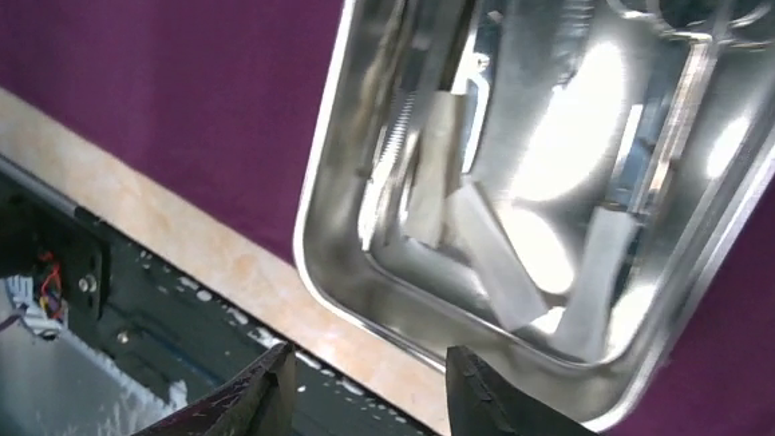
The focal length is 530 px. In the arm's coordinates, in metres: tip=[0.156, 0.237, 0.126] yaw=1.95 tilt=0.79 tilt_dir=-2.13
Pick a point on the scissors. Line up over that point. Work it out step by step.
Scissors: at (708, 4)
Where the gripper would land: (498, 271)
Error right in the picture ≈ 0.070 m
Error up in the picture ≈ 0.105 m
Picture right, in the arm's axes = (cos(yaw), sin(yaw)) = (cos(1.95), sin(1.95)) = (-0.370, 0.929)
Picture up, in the arm's axes = (-sin(yaw), cos(yaw)) = (-0.929, -0.370)
Move = error right × picture right + error up × picture up = 0.070 × (-0.370, 0.929) + 0.105 × (-0.929, -0.370) = (-0.123, 0.026) m
Target = tip + move = (0.156, 0.237) + (-0.123, 0.026) = (0.033, 0.263) m
Length of the move = √((-0.123)² + 0.026²) = 0.126 m
Lined up to begin with (within 0.02 m)? 0.126 ≥ 0.02, so no
